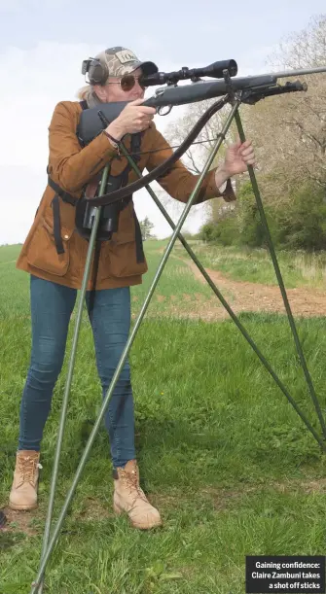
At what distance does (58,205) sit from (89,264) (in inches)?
21.4

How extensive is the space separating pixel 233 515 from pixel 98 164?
2.24 meters

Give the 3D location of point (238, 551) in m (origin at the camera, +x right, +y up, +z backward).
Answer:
(0.39, -1.32, -3.59)

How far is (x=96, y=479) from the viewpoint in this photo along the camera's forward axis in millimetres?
4719

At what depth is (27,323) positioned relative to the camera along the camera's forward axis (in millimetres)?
9586

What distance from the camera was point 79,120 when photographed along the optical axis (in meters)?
3.83

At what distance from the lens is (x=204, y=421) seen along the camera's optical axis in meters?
5.86

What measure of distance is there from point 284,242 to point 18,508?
29219mm

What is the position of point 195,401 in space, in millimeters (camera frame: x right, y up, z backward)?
(283, -917, -6125)

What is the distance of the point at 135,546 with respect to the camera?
362cm

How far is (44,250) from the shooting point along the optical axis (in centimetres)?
396

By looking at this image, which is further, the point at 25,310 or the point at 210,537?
the point at 25,310

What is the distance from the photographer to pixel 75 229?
3.92 metres

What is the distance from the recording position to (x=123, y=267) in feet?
13.1

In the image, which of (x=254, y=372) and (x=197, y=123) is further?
(x=254, y=372)

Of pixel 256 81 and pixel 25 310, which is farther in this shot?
pixel 25 310

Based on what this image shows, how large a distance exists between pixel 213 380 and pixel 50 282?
9.54ft

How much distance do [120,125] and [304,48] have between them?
3177 cm

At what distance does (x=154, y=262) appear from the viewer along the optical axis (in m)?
43.8

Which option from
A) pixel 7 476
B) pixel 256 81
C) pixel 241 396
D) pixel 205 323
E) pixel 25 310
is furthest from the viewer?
pixel 25 310

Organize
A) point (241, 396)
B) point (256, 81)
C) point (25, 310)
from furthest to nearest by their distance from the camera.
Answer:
point (25, 310), point (241, 396), point (256, 81)

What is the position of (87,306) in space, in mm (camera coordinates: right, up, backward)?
(-446, -57, -4086)

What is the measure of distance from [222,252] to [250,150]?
114 feet
